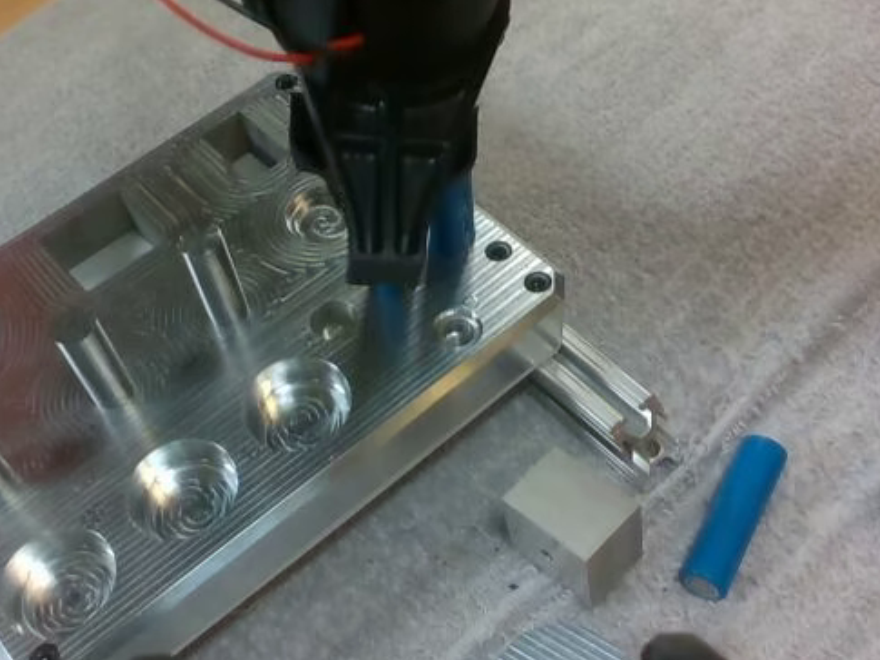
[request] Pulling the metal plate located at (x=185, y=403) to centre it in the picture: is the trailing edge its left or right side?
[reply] left
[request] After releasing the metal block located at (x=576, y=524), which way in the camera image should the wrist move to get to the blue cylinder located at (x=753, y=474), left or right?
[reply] right
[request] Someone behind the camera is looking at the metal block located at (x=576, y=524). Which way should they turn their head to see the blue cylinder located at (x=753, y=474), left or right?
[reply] right
